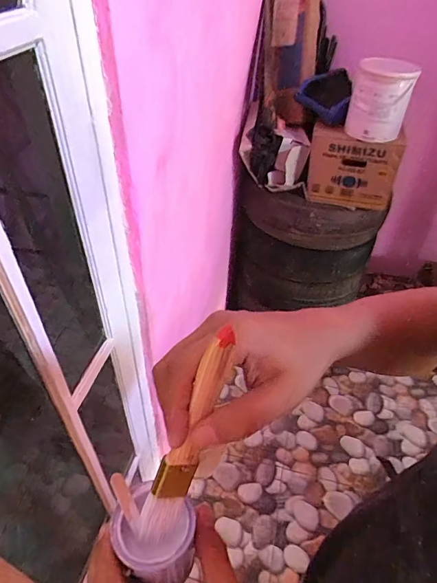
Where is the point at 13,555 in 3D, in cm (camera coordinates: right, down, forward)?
(-65.4, 84.0, 125.6)

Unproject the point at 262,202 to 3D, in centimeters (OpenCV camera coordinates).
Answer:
(16.5, -33.7, 149.4)

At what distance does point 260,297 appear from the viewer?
1702 mm

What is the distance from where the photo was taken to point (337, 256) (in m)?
1.57

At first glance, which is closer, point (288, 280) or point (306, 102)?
point (306, 102)

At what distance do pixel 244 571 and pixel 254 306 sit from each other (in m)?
0.94

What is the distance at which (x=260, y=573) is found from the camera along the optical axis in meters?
1.23

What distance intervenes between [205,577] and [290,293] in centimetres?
149.9

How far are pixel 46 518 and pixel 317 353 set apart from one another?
1425 mm

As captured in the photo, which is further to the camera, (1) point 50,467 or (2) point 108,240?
(1) point 50,467

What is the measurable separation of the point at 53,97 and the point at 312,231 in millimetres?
1170

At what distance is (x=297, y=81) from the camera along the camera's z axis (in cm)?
177.4

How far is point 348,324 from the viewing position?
0.995 ft

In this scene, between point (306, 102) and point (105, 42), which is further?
point (306, 102)

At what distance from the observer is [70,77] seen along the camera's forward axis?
43.9cm

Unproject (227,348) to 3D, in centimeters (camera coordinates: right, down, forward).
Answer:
(0.5, 3.2, 22.3)

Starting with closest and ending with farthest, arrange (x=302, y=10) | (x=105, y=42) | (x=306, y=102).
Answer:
1. (x=105, y=42)
2. (x=302, y=10)
3. (x=306, y=102)

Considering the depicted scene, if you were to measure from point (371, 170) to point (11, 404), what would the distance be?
1571 mm

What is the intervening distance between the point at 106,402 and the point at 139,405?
0.57 m

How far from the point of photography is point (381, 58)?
4.138 feet

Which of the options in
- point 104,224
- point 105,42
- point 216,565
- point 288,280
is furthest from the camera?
point 288,280

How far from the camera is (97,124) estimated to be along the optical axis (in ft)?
1.66

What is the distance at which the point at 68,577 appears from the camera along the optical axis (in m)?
1.30
